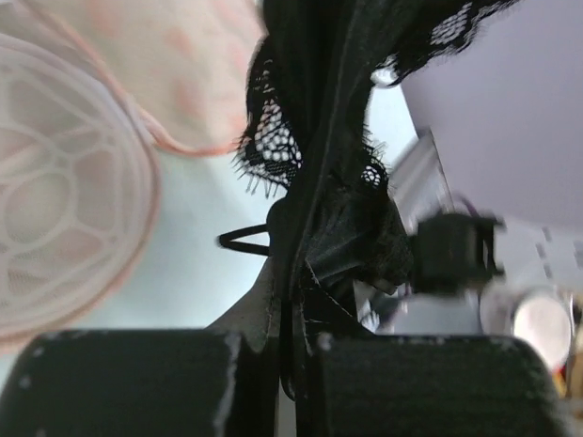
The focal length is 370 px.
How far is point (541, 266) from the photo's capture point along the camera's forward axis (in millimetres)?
323

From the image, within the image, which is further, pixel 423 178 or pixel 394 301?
pixel 423 178

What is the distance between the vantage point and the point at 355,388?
1.20 inches

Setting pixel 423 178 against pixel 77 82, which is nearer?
pixel 77 82

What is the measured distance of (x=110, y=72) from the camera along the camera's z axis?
9.16 inches

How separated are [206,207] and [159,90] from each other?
0.093 m

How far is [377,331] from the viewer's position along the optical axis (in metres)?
0.461

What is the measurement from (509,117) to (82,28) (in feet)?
1.894

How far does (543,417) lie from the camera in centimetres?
2.9

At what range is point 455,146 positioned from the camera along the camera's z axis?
2.075ft

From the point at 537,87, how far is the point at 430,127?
0.536ft

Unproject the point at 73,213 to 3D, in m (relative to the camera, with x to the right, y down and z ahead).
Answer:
(-0.129, -0.003, 0.215)

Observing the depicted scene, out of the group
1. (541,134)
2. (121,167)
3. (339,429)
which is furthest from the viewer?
(541,134)

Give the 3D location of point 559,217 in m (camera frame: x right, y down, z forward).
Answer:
(0.449, -0.002, 0.608)

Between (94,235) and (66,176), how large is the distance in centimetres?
3.8

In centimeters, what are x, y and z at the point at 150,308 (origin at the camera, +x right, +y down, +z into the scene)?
(-9.9, 6.3, 25.5)

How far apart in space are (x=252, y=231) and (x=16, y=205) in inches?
6.94

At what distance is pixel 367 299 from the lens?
451 millimetres

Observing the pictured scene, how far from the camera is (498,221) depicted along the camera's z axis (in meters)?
0.350

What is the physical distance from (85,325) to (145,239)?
0.063 metres

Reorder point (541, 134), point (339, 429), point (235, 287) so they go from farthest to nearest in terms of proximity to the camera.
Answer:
point (541, 134) → point (235, 287) → point (339, 429)

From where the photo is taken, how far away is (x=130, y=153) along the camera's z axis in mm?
231

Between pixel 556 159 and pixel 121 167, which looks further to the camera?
pixel 556 159
